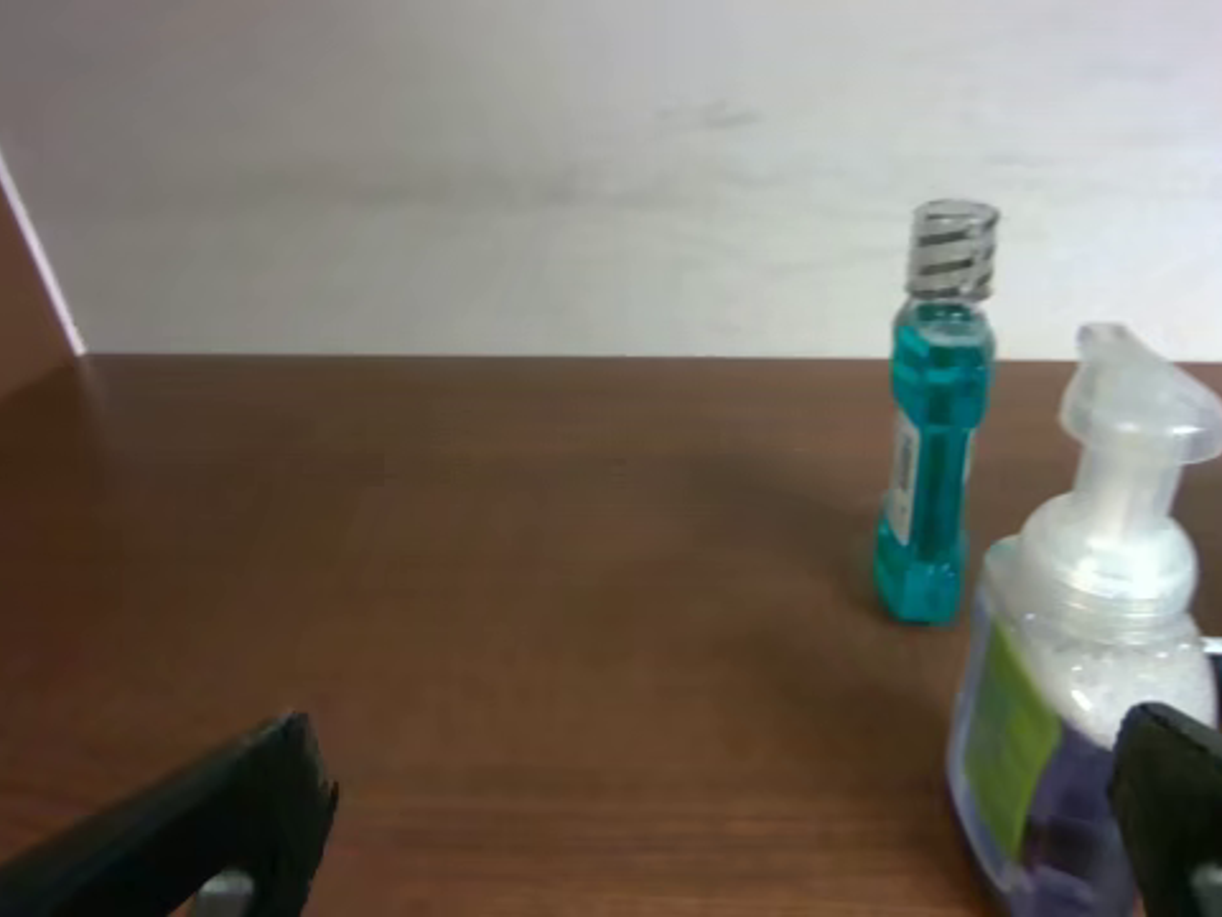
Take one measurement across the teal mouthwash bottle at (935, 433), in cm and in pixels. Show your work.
Real size ≈ 17.7 cm
Opposite edges: (919, 623), (956, 201)
Size in pixels = √((956 − 919)² + (623 − 201)²) = 424 px
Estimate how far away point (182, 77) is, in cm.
54.6
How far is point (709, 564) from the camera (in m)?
0.401
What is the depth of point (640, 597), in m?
0.381
